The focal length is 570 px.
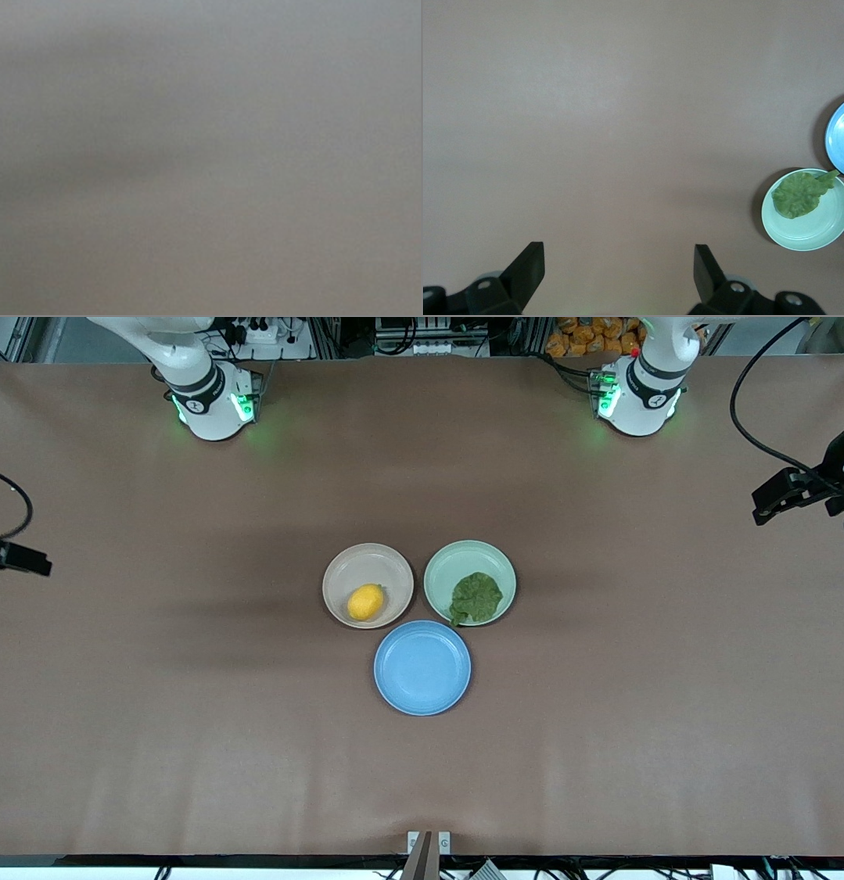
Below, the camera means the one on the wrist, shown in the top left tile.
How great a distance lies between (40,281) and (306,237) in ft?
0.932

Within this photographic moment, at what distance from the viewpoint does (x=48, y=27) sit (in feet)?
1.720

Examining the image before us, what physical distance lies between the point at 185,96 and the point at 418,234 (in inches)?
11.51

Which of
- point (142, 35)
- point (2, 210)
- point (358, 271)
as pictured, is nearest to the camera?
point (142, 35)

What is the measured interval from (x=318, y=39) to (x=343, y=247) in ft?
0.735

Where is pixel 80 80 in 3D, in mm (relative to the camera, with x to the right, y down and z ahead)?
(-124, -73, 541)

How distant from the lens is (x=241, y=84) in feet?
1.815

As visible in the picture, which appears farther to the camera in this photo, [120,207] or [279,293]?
[279,293]

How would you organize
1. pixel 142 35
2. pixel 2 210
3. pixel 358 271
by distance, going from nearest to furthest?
pixel 142 35 → pixel 2 210 → pixel 358 271

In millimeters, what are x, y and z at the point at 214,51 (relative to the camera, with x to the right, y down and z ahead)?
(4, -101, 542)

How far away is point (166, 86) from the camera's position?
1.799ft

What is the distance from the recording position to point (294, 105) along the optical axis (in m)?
0.563

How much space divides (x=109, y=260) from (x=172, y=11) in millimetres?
264

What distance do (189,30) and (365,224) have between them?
27.4 centimetres

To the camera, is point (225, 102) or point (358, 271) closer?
point (225, 102)

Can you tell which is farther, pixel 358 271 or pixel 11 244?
pixel 358 271

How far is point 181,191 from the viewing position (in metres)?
0.582

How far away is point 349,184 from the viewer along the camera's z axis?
0.593 m

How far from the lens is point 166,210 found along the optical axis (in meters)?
0.587

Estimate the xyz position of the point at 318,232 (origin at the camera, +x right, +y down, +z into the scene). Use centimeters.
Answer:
(11.4, 8.0, 60.7)

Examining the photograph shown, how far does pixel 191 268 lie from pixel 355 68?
0.265 m

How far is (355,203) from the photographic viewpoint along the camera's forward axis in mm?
600

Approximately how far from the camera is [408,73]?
0.562 metres
